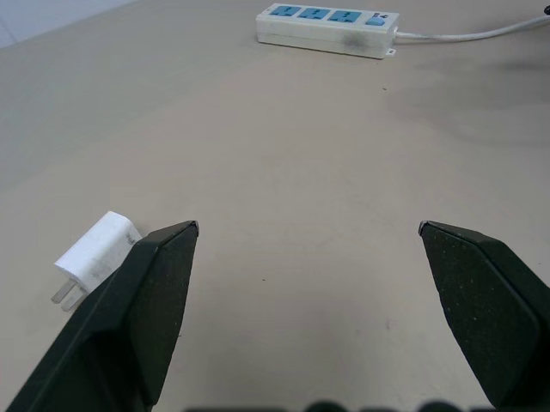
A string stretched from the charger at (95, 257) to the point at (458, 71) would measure 38 cm.
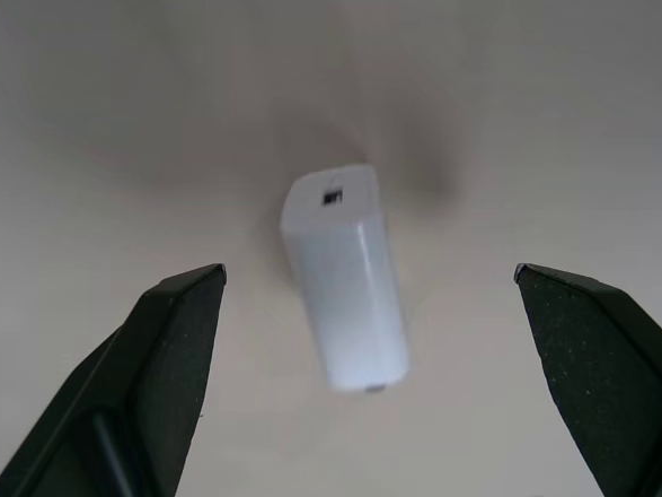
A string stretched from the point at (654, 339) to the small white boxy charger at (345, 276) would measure 6 cm.
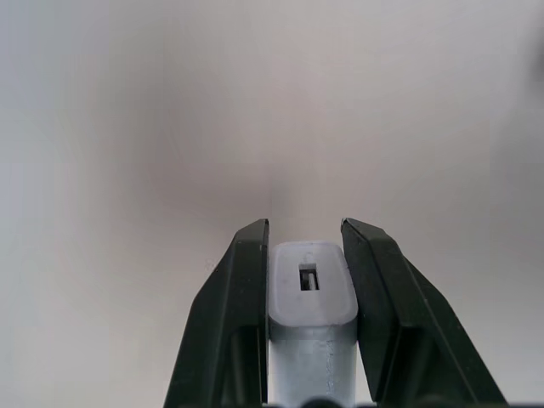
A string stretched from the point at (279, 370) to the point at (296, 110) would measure 11 cm.
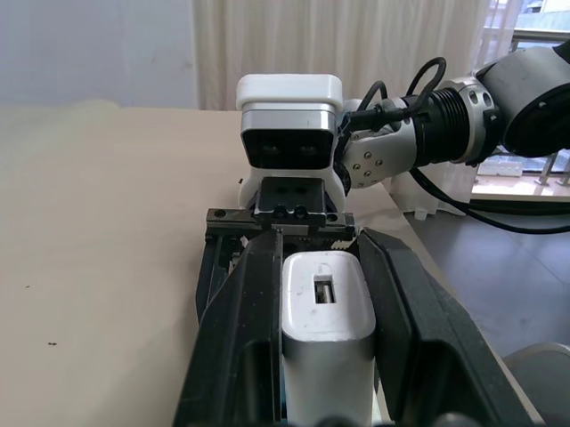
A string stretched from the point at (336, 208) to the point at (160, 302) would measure 12 cm.
